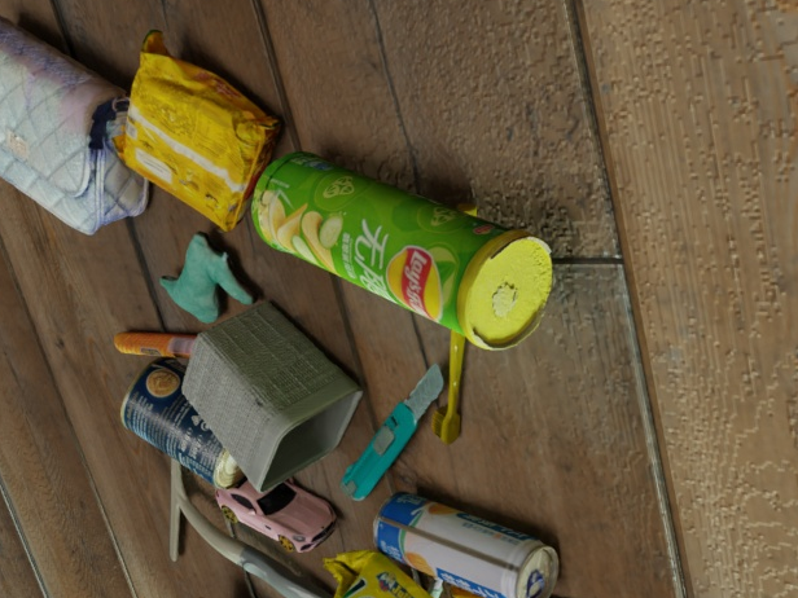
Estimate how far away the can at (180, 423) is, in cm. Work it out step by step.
Edges: (151, 362), (223, 489)
True size parallel to the image plane ~ 12.8 cm
Size in the image = sqrt((223 - 151)**2 + (489 - 362)**2) = 146 px
Focal length ~ 1190 px
Distance from the camera = focal length * true size / size in the image = 1190 * 12.8 / 146 = 104.3 cm
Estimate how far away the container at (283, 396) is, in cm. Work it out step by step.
Edges: (218, 321), (323, 458)
True size parallel to the image plane ~ 13.7 cm
Size in the image = sqrt((323 - 218)**2 + (458 - 321)**2) = 173 px
Distance from the camera = focal length * true size / size in the image = 1190 * 13.7 / 173 = 94.2 cm
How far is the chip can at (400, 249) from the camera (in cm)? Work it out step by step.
Edges: (251, 199), (546, 305)
True size parallel to the image plane ~ 20.0 cm
Size in the image = sqrt((546 - 251)**2 + (305 - 199)**2) = 313 px
Distance from the camera = focal length * true size / size in the image = 1190 * 20.0 / 313 = 76.0 cm
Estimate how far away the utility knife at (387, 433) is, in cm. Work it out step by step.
Edges: (442, 370), (346, 495)
True size parallel to the image plane ~ 12.0 cm
Size in the image = sqrt((442 - 346)**2 + (495 - 370)**2) = 158 px
Distance from the camera = focal length * true size / size in the image = 1190 * 12.0 / 158 = 90.4 cm
